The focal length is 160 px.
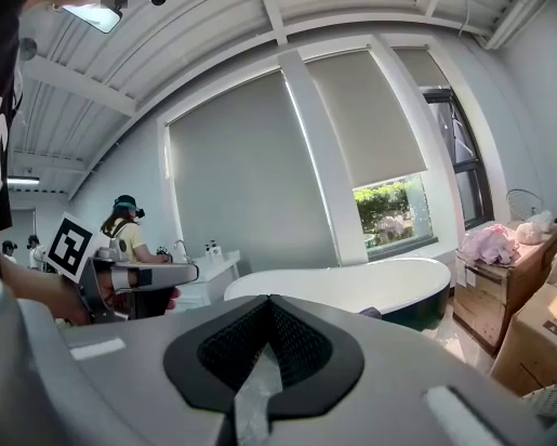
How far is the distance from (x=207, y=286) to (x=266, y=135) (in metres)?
1.327

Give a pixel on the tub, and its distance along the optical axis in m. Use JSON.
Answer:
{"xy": [357, 279], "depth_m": 1.090}

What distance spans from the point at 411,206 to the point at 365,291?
0.945m

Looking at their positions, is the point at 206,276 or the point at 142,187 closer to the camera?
the point at 206,276

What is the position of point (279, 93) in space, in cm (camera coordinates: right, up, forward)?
(1.8, 126.1, 134.0)

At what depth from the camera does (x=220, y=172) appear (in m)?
1.516

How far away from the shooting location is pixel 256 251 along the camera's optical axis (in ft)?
4.860

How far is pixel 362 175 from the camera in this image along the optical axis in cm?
123.4

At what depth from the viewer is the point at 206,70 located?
130.6 cm

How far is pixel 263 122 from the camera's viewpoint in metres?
1.395

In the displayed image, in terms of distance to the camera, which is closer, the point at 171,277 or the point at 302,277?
the point at 171,277

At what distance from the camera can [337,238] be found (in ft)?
3.843

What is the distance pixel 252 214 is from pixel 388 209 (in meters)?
1.275

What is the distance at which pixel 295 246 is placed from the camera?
4.605 ft

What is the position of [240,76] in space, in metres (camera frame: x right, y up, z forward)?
(-0.383, 1.515, 1.313)

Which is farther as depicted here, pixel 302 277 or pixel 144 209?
pixel 144 209

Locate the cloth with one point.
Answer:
[370,313]

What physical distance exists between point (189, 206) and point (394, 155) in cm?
202.2

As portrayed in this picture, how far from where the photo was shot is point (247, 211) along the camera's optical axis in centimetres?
147.8
